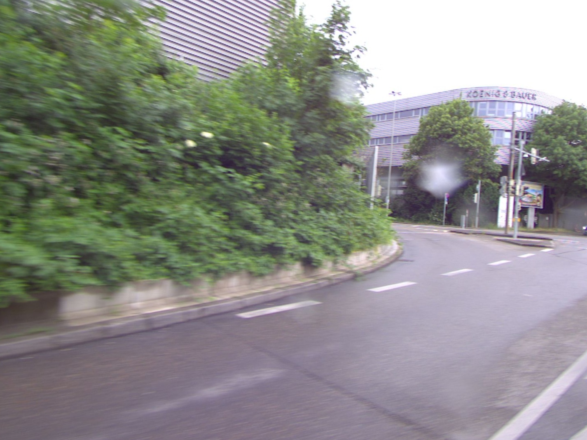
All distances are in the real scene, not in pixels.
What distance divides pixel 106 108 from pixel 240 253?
3.36m

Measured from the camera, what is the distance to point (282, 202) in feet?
29.3

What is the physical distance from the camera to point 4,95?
20.6 feet

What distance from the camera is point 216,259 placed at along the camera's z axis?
645 centimetres

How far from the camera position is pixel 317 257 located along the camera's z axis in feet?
27.9

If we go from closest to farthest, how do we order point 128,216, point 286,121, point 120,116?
point 128,216, point 120,116, point 286,121

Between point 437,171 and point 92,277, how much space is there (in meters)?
49.2

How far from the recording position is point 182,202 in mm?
6636

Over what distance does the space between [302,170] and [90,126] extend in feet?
19.5

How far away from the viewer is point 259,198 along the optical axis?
8732mm

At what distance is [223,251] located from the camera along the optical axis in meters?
6.90

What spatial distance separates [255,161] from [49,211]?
4134 mm

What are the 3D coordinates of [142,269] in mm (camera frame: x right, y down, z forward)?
(-2047, 645, 5616)

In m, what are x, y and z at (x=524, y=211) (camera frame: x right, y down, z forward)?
(27.81, -0.96, 47.52)

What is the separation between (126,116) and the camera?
24.0ft

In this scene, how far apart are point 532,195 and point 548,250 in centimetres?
3836

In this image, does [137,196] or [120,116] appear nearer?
[137,196]

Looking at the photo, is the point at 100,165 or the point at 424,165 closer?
the point at 100,165

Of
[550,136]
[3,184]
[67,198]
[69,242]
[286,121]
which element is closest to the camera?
[69,242]

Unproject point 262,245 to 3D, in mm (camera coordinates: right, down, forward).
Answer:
(-595, 468, 7939)

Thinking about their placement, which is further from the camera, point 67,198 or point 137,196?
point 137,196

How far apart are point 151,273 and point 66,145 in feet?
7.77

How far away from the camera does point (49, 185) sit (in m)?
5.92
